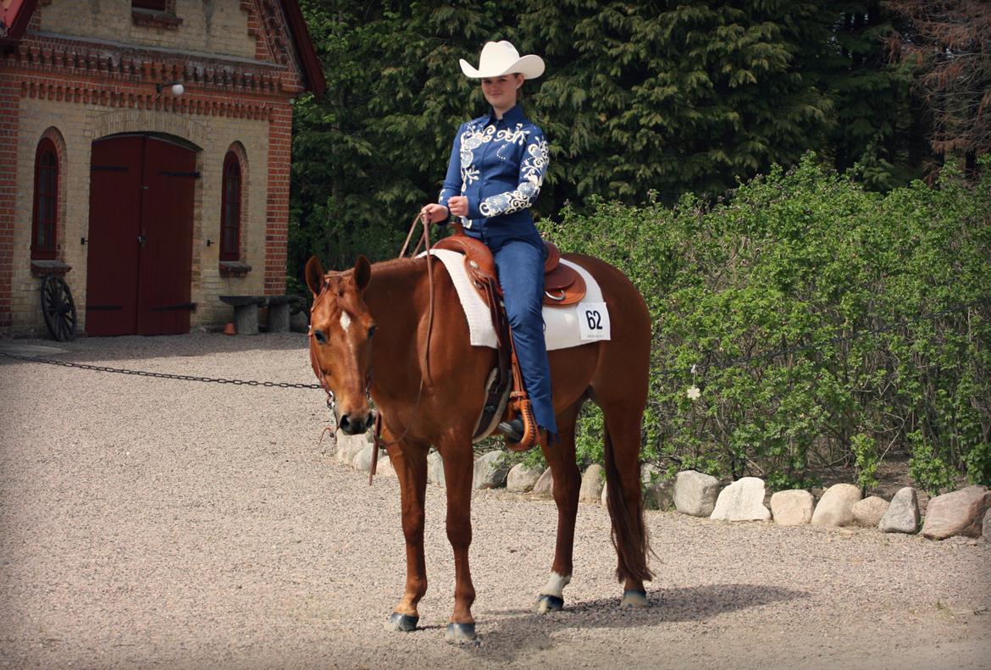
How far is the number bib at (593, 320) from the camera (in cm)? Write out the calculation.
Endpoints: (593, 302), (593, 342)
Real size ≈ 20.9 cm
Size in the image = 342 − 302 = 40 px
Focal length ≈ 2660 px
Depth = focal length × real size ÷ size in the image = 2660 × 20.9 ÷ 40 = 1389.8 cm
